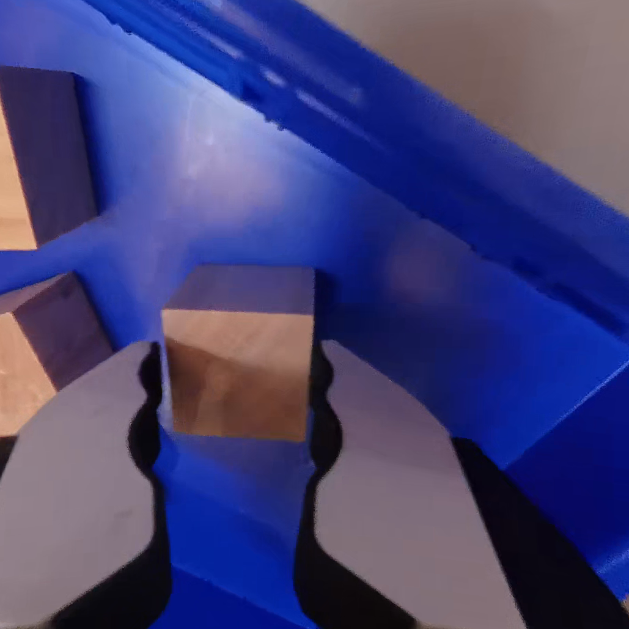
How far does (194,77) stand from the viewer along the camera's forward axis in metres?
0.14

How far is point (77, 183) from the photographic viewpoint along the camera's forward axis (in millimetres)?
137

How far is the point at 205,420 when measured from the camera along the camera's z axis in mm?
132

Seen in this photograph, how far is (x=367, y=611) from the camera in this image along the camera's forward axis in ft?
0.20

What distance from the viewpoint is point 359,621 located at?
64 millimetres

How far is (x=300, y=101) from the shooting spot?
6.5 cm

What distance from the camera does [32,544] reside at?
0.06 m

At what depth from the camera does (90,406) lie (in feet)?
0.30
